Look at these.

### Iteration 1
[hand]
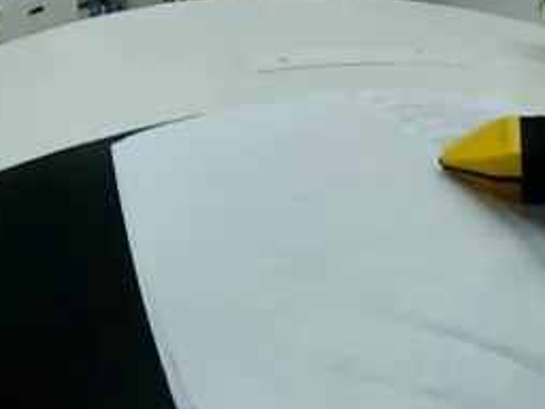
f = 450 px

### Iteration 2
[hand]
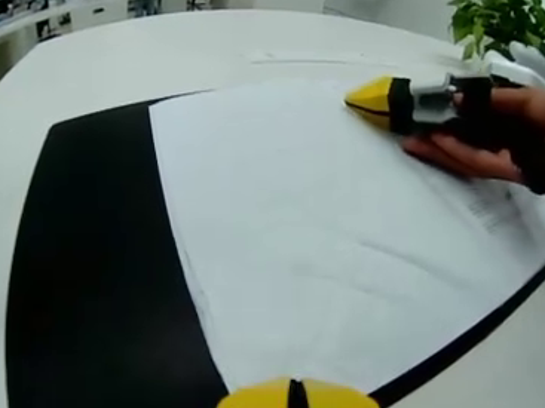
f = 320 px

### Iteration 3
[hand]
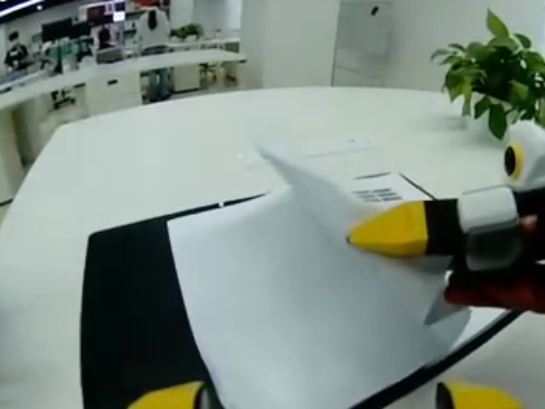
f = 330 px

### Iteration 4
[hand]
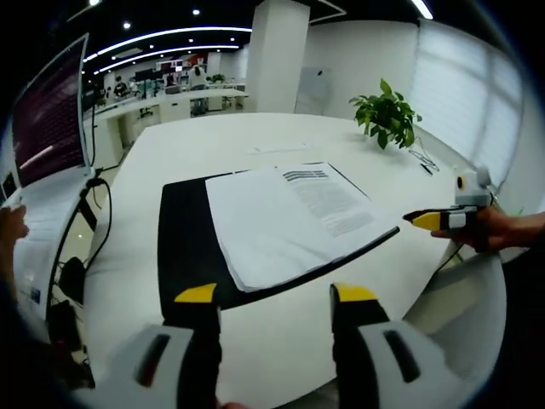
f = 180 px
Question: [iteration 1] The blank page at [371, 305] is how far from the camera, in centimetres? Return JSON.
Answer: {"result_cm": 17.2}

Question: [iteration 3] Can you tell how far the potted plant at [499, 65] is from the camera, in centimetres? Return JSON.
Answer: {"result_cm": 69.7}

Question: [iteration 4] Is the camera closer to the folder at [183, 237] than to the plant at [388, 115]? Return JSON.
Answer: {"result": true}

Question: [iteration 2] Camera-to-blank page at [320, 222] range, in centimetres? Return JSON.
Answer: {"result_cm": 18.2}

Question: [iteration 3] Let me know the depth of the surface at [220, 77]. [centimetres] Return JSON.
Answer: {"result_cm": 494.6}

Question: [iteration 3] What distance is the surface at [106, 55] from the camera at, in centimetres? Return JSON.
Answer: {"result_cm": 335.3}

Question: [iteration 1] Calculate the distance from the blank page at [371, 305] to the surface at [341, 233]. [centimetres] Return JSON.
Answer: {"result_cm": 4.8}

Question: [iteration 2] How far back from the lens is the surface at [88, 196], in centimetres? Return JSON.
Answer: {"result_cm": 18.9}

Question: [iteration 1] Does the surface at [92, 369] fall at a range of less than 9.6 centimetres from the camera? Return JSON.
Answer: {"result": false}

